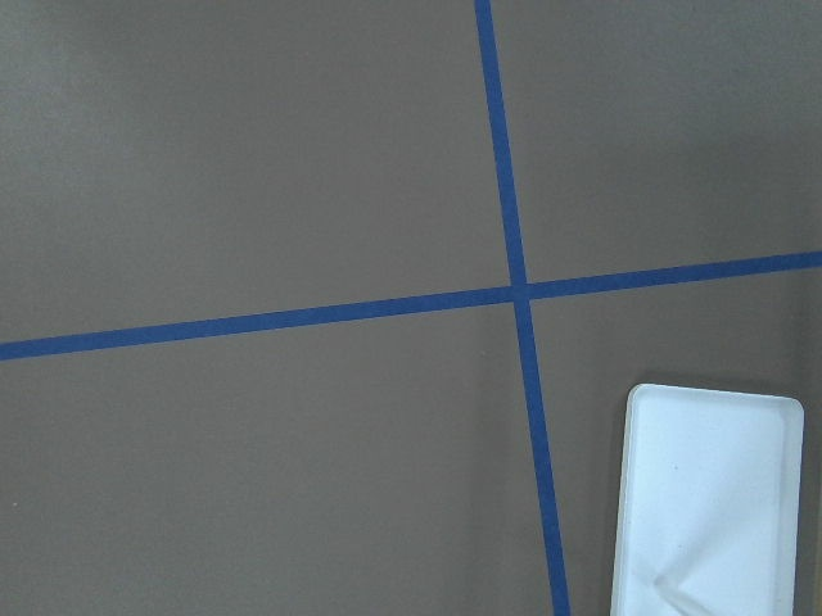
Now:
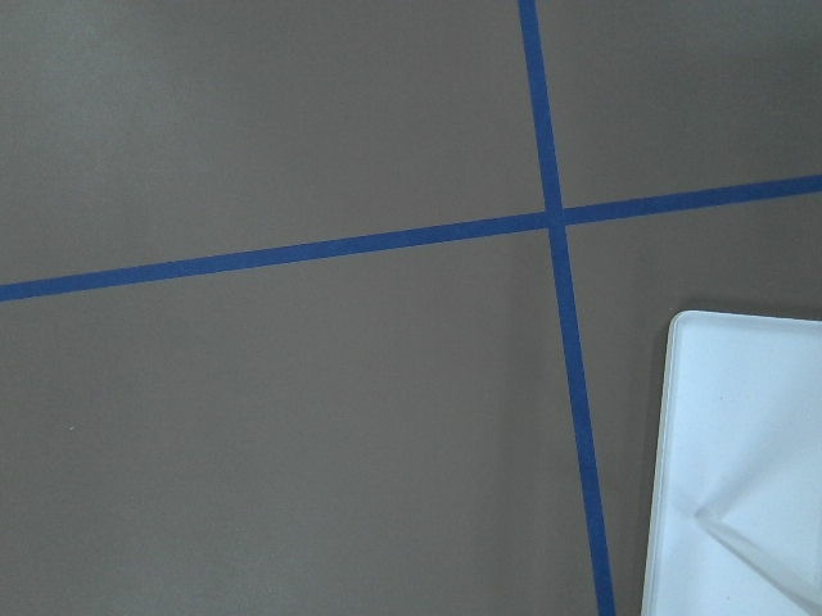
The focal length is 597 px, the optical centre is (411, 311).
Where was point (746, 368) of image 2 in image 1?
[699, 439]
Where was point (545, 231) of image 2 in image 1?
[510, 305]
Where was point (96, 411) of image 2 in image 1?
[44, 484]
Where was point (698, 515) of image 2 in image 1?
[656, 583]
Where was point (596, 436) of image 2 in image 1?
[560, 507]
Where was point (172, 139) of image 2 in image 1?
[139, 203]
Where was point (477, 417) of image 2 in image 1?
[444, 489]
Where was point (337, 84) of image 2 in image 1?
[309, 156]
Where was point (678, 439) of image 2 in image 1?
[637, 509]
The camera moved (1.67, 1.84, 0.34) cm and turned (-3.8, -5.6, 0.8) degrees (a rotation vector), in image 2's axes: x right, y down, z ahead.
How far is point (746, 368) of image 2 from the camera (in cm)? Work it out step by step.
Match in image 1: (699, 439)
Lens distortion: small
With the camera's turn undone = (699, 439) rotated by (3.8, 5.6, -0.8) degrees = (772, 399)
Disparity in y = 399 - 368 = 31 px
Pixels from centre = 399 - 311 = 88 px
Depth = (focal length * move down - pixels from centre * move ahead) / disparity = (597 * 1.84 - 88 * 0.34) / 31 = (1098.48 - 29.92) / 31 = 1068.56 / 31 = 34.5 cm
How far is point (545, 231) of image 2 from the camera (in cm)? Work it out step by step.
Match in image 1: (510, 305)
Lens distortion: small
With the camera's turn undone = (510, 305) rotated by (3.8, 5.6, -0.8) degrees = (571, 263)
Disparity in y = 263 - 231 = 32 px
Pixels from centre = 263 - 311 = -48 px
Depth = (focal length * move down - pixels from centre * move ahead) / disparity = (597 * 1.84 - (-48) * 0.34) / 32 = (1098.48 - (-16.32)) / 32 = 1114.8 / 32 = 34.8 cm
